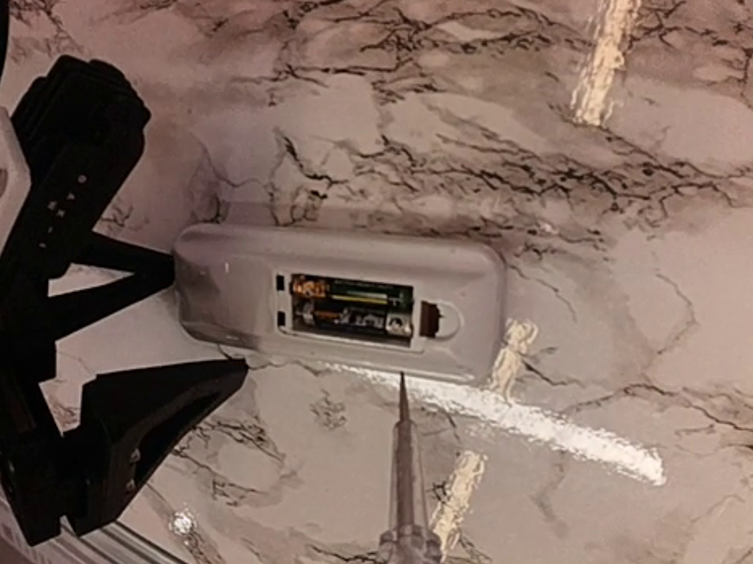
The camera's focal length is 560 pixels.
The distance separating the desk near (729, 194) and the remote control near (237, 295) is roughly 18 centimeters.
A gripper closing on the remote control needs an opening of about 4 centimeters.
